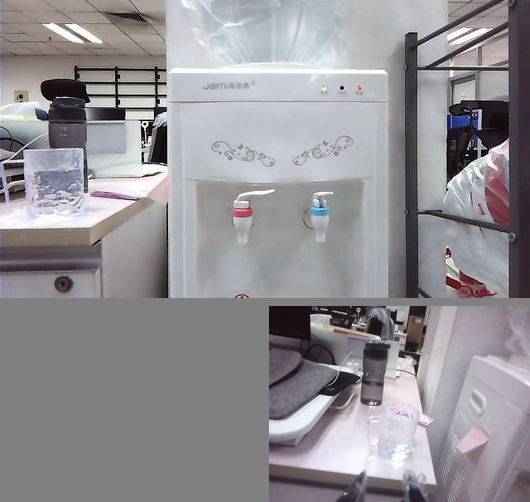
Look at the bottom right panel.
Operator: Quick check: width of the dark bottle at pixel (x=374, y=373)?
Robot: ~6.6 centimetres.
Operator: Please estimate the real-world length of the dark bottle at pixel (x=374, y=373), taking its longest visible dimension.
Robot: ~19.4 centimetres.
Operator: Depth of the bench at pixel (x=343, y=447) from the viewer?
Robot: ~38.7 centimetres.
